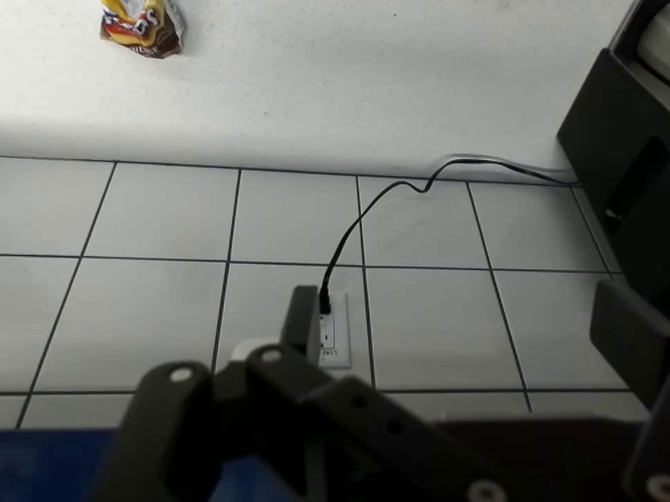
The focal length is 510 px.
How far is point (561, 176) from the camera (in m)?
0.930
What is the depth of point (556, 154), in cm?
89.2
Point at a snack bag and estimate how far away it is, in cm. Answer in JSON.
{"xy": [142, 25], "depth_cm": 60.7}
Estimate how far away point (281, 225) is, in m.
0.798
